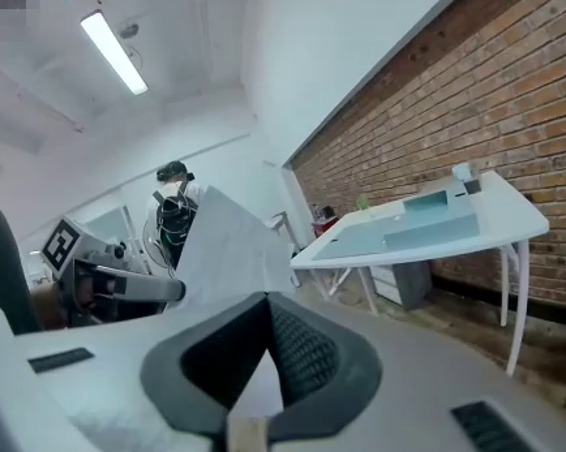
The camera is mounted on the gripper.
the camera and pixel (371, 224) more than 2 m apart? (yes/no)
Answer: No
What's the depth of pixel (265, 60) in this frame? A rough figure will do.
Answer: 1.6 m
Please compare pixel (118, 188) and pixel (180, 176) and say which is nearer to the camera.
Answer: Pixel (180, 176)
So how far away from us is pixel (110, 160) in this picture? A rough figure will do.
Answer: 2.3 m
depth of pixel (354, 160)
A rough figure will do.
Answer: 1.5 m
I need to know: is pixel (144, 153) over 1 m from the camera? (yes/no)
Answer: Yes
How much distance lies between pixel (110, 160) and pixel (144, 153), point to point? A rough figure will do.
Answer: 0.6 m
